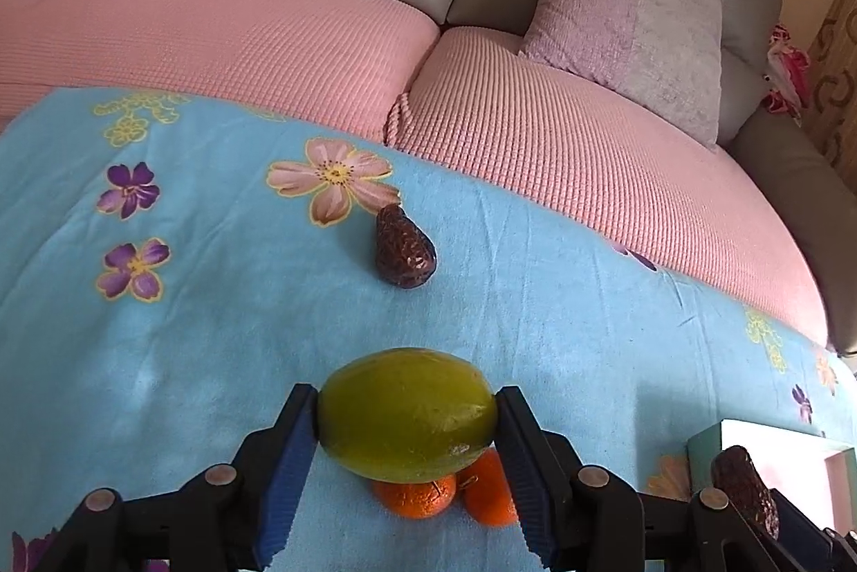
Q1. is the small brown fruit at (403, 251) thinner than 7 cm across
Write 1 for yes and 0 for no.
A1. 1

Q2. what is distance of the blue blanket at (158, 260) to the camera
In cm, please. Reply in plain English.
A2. I'd estimate 20.2 cm.

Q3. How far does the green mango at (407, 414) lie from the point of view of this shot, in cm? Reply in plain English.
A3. That's 10.0 cm.

